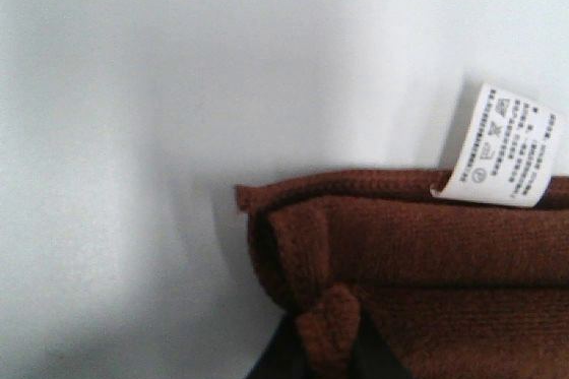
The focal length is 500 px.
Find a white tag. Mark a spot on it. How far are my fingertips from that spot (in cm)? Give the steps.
Where the fingertips would meet: at (323, 347), depth ≈ 12.1 cm
White tag: at (504, 164), depth ≈ 12.6 cm
Forward = object depth − fingertip depth = 12.6 − 12.1 = 0.5 cm
Right of the fingertips ≈ 4.5 cm
Down from the fingertips ≈ -4.5 cm
Straight-line distance = √(forward² + right² + down²) = √(0.5² + 4.5² + (-4.5)²) = 6.4 cm
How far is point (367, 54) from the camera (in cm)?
12.8
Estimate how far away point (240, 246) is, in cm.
12.3
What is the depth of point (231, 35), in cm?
11.9
